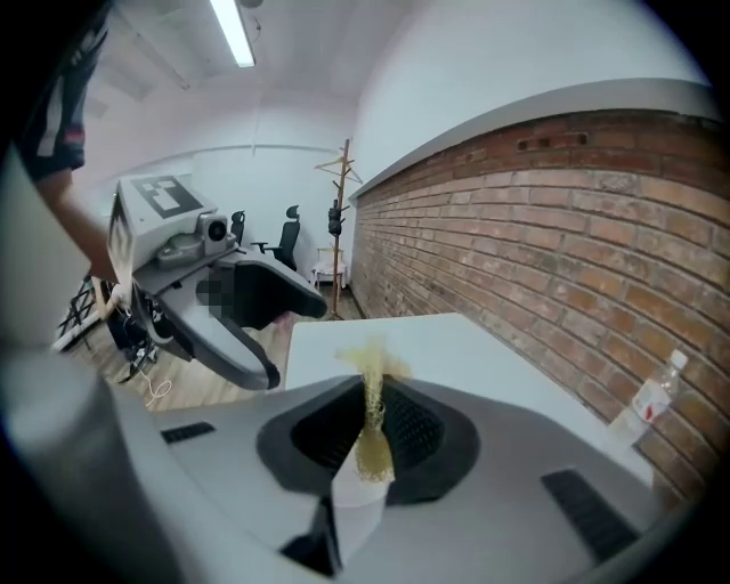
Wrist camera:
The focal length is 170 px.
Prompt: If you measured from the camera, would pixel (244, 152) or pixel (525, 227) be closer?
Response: Pixel (525, 227), by the look of it.

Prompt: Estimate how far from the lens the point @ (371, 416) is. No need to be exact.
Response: The depth is 0.09 m.

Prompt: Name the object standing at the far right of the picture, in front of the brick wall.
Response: It is a clear plastic bottle with a white cap.

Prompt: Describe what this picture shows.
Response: A wide-angle view from a gripper shows a blurry yellowish object at its jaws above a white table, with a second gripper-like device held by a person on the left, a brick wall and bottle on the right, and office chairs and a coat stand in the background.

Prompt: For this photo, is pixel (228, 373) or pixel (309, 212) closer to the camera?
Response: Pixel (228, 373) is closest.

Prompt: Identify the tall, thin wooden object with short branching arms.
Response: It is a wooden coat stand.

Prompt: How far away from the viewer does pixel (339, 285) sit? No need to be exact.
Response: Estimated at 2.43 m.

